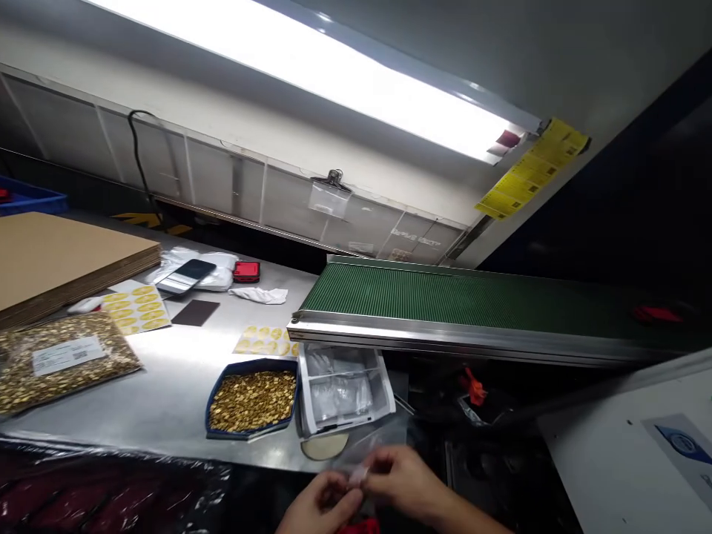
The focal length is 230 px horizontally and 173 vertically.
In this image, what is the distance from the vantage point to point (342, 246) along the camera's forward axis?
0.88 m

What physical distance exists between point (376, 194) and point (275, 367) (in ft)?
2.21

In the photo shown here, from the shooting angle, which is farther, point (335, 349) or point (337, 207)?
point (337, 207)

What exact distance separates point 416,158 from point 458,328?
2.037 ft

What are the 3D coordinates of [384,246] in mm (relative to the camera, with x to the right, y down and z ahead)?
(110, -99, 847)

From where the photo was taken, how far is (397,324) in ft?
1.78

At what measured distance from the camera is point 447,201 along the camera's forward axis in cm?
67.8

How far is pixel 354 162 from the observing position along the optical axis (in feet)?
2.18

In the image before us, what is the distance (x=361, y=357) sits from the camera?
2.276 ft

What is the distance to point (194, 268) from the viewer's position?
0.84 m

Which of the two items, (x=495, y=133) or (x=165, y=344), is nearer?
(x=495, y=133)

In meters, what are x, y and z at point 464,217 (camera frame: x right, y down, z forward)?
(0.351, -0.212, 0.696)

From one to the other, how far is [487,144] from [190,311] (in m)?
0.96

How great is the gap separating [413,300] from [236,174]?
2.421 feet

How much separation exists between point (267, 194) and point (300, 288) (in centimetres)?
44.5

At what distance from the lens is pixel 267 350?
0.68m

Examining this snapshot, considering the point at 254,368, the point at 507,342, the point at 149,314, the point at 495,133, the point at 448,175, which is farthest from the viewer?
the point at 149,314

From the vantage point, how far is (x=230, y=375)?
58.3 centimetres

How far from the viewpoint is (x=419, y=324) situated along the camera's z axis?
0.54 m

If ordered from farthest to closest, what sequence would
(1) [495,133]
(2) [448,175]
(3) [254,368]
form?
(2) [448,175] > (3) [254,368] > (1) [495,133]

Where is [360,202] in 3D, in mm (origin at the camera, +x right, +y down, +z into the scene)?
(19, -268, 725)

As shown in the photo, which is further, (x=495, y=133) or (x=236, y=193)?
(x=236, y=193)

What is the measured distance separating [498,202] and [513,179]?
67mm
